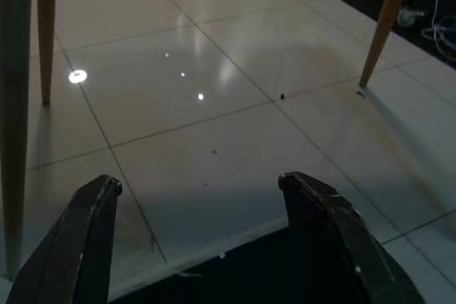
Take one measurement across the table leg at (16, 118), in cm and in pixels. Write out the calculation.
Physical span ≈ 3.9 cm
Edges: (0, 118), (26, 118)
Apparent span = 26 - 0 = 26 px
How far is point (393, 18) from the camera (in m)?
1.169
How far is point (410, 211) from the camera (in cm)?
103.1
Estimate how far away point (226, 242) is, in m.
0.959
